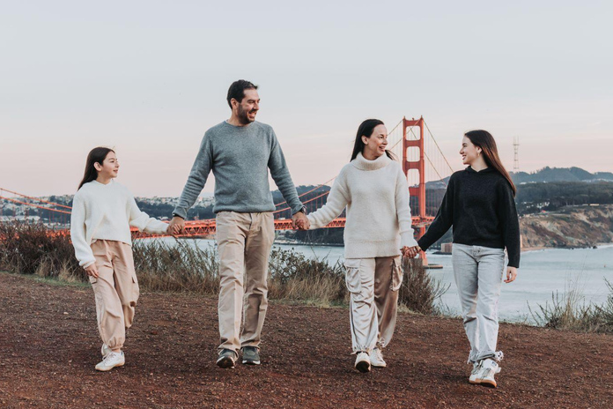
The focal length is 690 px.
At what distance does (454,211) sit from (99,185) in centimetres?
185

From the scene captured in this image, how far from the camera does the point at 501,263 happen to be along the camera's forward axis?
342 cm

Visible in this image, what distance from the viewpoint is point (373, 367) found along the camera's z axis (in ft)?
12.1

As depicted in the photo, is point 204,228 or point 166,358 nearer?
point 166,358

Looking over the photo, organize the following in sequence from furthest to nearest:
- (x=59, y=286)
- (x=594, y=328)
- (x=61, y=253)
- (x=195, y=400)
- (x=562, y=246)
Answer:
(x=562, y=246) > (x=61, y=253) > (x=59, y=286) > (x=594, y=328) > (x=195, y=400)

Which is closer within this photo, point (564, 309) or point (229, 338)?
point (229, 338)

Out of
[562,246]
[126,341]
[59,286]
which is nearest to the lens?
[126,341]

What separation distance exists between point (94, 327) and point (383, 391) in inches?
96.3

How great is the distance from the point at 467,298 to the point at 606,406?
2.63 feet

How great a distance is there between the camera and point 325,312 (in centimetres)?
577

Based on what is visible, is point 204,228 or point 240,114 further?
point 204,228

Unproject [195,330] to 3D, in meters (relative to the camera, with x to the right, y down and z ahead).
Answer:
(-0.76, 0.86, 4.72)

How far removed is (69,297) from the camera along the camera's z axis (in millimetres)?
6135

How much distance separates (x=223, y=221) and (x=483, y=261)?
1334 millimetres

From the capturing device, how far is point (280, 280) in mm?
7648

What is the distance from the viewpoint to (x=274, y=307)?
5.90 m

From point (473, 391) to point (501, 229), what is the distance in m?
0.80

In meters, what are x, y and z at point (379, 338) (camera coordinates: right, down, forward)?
(0.39, 0.73, 3.71)

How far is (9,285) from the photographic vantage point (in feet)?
22.7

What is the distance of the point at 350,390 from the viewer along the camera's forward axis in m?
3.21

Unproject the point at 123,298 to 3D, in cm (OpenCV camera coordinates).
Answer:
(-97, 50, 364)

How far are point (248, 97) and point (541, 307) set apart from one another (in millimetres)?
3600

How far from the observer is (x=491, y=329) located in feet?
11.1
